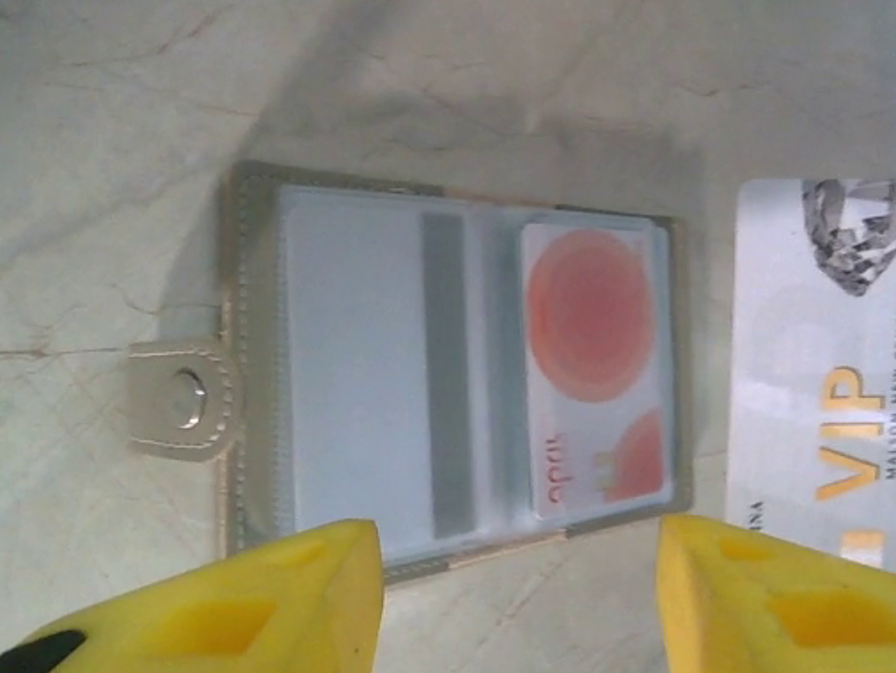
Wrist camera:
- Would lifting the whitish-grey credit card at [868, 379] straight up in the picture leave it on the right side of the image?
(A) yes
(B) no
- A
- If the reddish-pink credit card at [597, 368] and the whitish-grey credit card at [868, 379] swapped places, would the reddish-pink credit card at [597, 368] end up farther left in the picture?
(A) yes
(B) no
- B
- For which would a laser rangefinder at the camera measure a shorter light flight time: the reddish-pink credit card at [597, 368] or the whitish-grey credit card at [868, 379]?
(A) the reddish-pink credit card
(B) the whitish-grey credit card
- B
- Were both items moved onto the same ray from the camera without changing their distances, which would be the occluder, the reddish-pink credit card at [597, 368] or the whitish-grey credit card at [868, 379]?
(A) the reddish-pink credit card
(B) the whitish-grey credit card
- B
